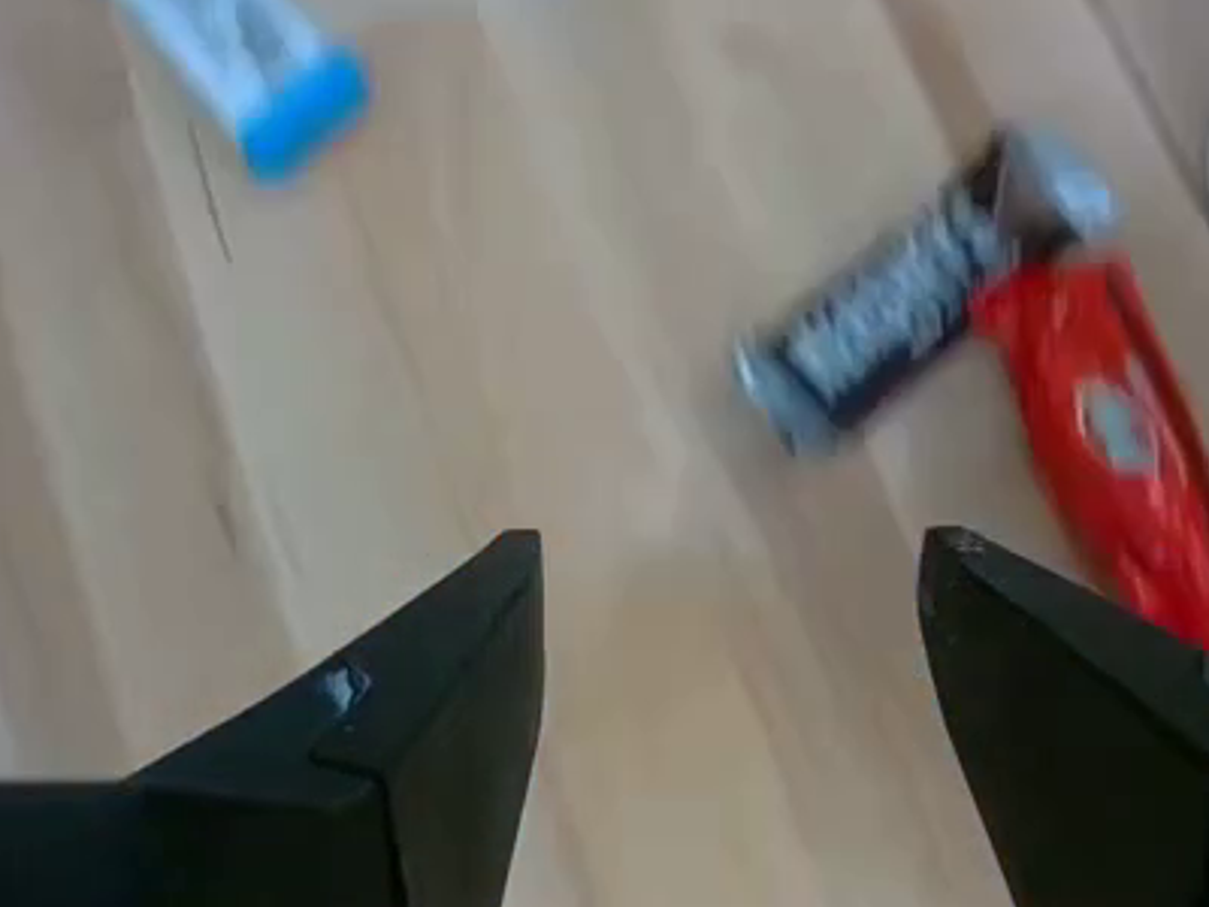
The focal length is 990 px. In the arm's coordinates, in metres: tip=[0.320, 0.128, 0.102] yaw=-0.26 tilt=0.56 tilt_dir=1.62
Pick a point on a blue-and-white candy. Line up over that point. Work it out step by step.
Blue-and-white candy: at (213, 13)
Going straight down, the gripper lands at: (806, 582)
Gap right in the image ~ -0.142 m
Gap up in the image ~ 0.137 m
Image right, in the arm's axes = (cos(yaw), sin(yaw)) = (cos(-0.26), sin(-0.26)) = (0.966, -0.257)
Image up, in the arm's axes = (-sin(yaw), cos(yaw)) = (0.257, 0.966)
Move = gap right * image right + gap up * image up = -0.142 * (0.966, -0.257) + 0.137 * (0.257, 0.966) = (-0.102, 0.169) m
New position = tip + move = (0.320, 0.128) + (-0.102, 0.169) = (0.218, 0.297) m
Distance to move = sqrt((-0.102)**2 + 0.169**2) = 0.197 m
Already lined up (within 0.02 m)? 0.197 >= 0.02, so no
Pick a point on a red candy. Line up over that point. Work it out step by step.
Red candy: at (1110, 436)
Going straight down, the gripper lands at: (806, 582)
Gap right in the image ~ 0.060 m
Gap up in the image ~ 0.027 m
Image right, in the arm's axes = (cos(yaw), sin(yaw)) = (cos(-0.26), sin(-0.26)) = (0.966, -0.257)
Image up, in the arm's axes = (-sin(yaw), cos(yaw)) = (0.257, 0.966)
Move = gap right * image right + gap up * image up = 0.060 * (0.966, -0.257) + 0.027 * (0.257, 0.966) = (0.065, 0.011) m
New position = tip + move = (0.320, 0.128) + (0.065, 0.011) = (0.385, 0.139) m
Distance to move = sqrt(0.065**2 + 0.011**2) = 0.066 m
Already lined up (within 0.02 m)? 0.066 >= 0.02, so no
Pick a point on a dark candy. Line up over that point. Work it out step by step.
Dark candy: at (914, 300)
Going straight down, the gripper lands at: (806, 582)
Gap right in the image ~ 0.025 m
Gap up in the image ~ 0.059 m
Image right, in the arm's axes = (cos(yaw), sin(yaw)) = (cos(-0.26), sin(-0.26)) = (0.966, -0.257)
Image up, in the arm's axes = (-sin(yaw), cos(yaw)) = (0.257, 0.966)
Move = gap right * image right + gap up * image up = 0.025 * (0.966, -0.257) + 0.059 * (0.257, 0.966) = (0.039, 0.051) m
New position = tip + move = (0.320, 0.128) + (0.039, 0.051) = (0.359, 0.179) m
Distance to move = sqrt(0.039**2 + 0.051**2) = 0.064 m
Already lined up (within 0.02 m)? 0.064 >= 0.02, so no
